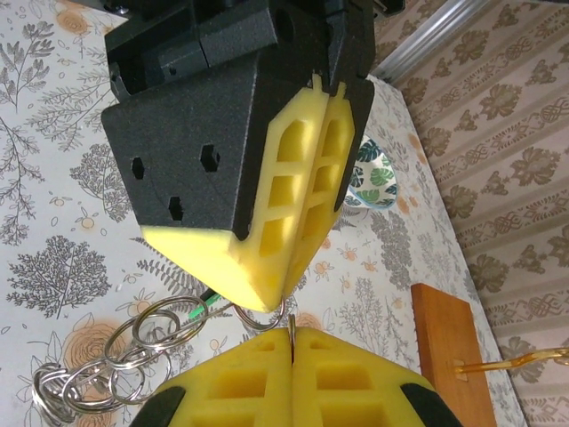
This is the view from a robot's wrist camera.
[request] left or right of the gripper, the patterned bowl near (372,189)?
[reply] right
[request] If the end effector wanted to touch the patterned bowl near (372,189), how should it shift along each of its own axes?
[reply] right 12.3 centimetres, down 10.7 centimetres and forward 39.5 centimetres
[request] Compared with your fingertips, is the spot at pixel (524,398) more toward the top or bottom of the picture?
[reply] bottom
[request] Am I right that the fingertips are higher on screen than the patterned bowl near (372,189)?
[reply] nope
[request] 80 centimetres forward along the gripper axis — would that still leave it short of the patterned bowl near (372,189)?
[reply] nope
